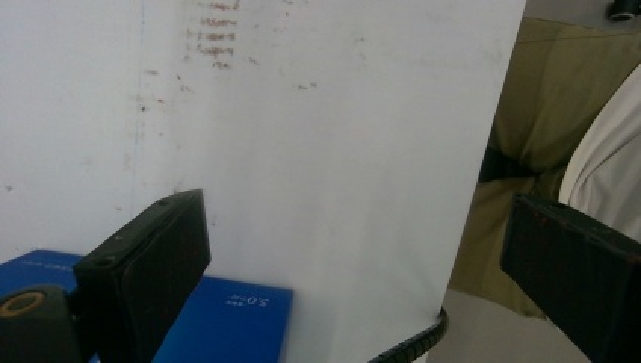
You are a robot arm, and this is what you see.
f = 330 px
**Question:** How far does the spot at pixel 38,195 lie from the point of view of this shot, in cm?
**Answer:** 29.7 cm.

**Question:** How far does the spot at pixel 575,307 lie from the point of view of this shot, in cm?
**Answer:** 7.2 cm.

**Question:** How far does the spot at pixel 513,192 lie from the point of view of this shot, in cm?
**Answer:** 39.9 cm.

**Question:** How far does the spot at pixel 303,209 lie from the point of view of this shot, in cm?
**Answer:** 29.7 cm.

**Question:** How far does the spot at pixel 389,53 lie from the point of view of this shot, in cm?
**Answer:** 27.5 cm.

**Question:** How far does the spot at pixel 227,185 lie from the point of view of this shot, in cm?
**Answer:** 29.2 cm.

